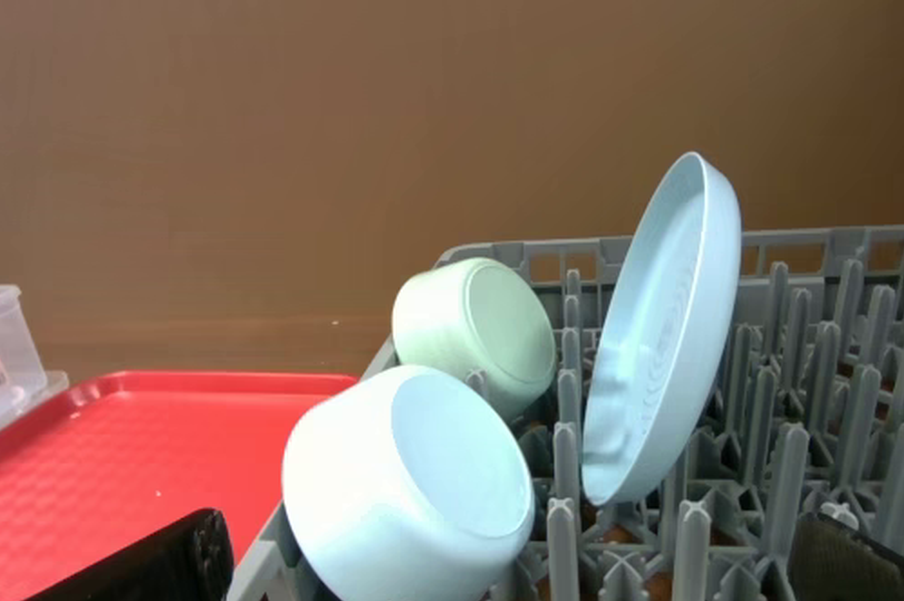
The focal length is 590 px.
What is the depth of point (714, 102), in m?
0.540
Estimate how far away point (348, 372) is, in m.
0.546
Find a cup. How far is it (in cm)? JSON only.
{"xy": [404, 471], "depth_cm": 22.5}
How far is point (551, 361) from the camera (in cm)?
39.3
